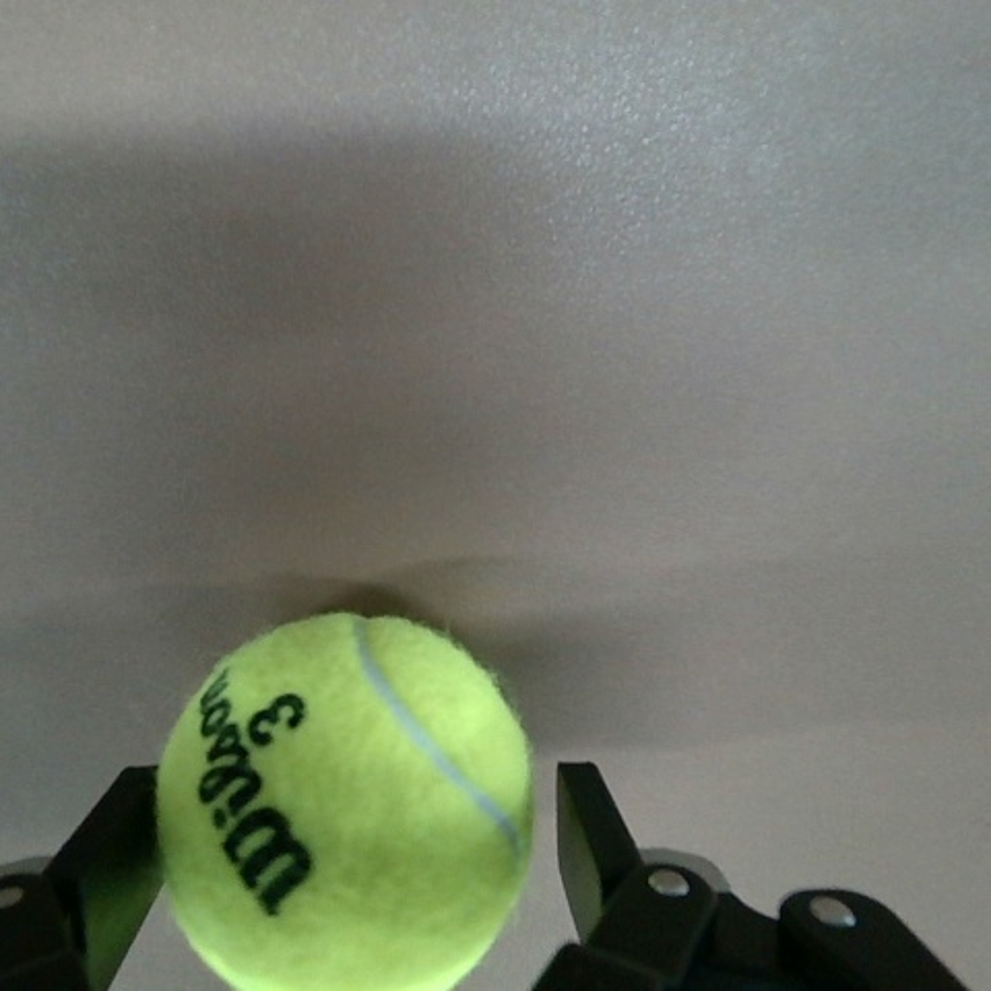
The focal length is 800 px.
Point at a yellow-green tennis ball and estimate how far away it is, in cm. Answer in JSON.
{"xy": [347, 773], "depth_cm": 12.1}
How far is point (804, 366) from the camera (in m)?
0.152
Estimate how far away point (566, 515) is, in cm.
16.2
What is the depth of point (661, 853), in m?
0.177
